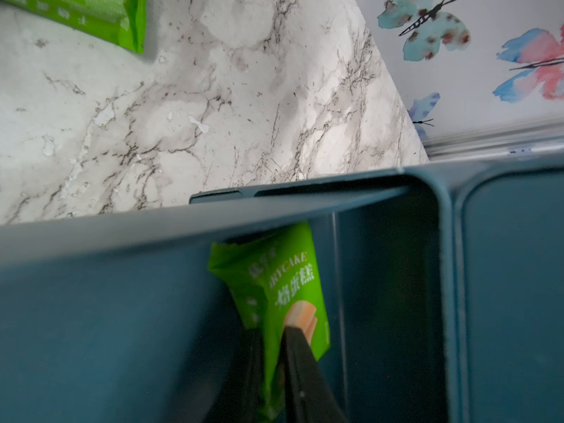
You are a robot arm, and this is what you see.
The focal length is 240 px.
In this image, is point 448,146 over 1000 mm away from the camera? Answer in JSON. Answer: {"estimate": false}
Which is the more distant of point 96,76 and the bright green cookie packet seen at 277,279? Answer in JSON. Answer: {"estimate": "point 96,76"}
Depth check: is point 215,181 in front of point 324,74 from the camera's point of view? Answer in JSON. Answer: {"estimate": true}
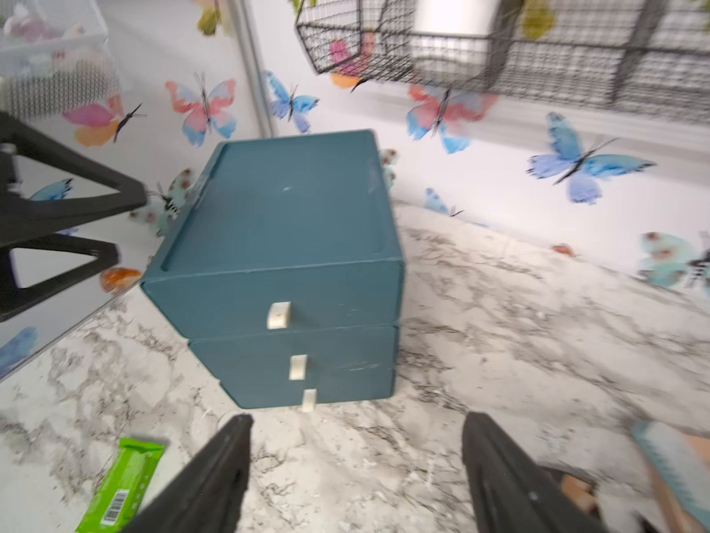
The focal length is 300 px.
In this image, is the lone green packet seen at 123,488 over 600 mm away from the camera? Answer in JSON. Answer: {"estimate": false}
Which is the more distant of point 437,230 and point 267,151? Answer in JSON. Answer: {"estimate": "point 437,230"}
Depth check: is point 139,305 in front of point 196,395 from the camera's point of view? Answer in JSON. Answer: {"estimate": false}
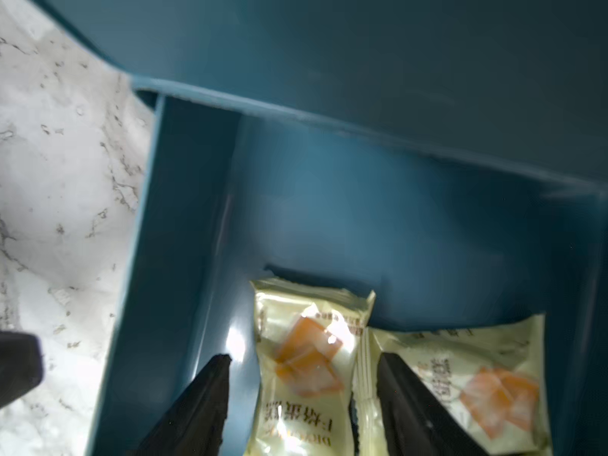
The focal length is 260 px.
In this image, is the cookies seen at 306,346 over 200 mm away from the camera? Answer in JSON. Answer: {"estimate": false}
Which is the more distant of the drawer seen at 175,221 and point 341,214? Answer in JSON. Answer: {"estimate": "point 341,214"}
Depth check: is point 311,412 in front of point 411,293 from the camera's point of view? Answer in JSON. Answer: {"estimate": true}
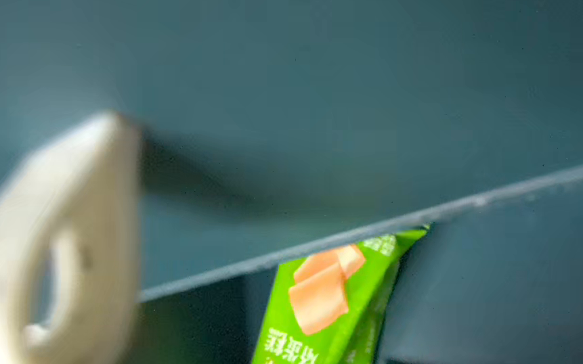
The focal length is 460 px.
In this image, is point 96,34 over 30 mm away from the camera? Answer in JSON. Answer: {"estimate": true}
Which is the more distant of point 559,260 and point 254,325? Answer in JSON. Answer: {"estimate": "point 254,325"}
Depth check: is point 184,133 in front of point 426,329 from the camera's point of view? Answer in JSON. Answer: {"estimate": true}
